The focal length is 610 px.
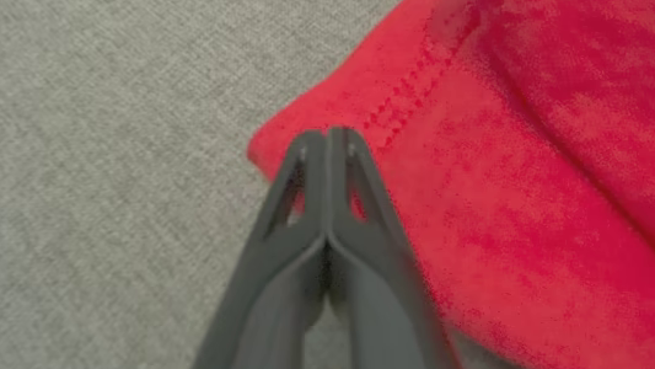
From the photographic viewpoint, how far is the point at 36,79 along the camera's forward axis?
16.3 cm

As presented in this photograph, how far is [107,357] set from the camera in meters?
0.131

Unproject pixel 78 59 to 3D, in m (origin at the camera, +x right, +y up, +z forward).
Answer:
(-0.071, 0.035, 0.164)

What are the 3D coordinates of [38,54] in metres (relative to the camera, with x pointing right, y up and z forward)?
(-0.084, 0.037, 0.167)

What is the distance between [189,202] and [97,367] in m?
0.039

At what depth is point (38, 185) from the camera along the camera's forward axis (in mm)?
149

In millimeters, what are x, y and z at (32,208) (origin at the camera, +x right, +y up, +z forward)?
(-72, -6, 147)

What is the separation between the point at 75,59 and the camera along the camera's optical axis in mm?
165

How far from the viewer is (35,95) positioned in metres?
0.161

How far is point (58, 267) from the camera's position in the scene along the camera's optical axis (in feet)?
0.459

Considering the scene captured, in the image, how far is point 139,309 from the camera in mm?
134

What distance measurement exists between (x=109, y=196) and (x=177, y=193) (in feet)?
0.057

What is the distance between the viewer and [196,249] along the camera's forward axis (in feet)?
0.451

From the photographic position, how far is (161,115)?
0.152 metres
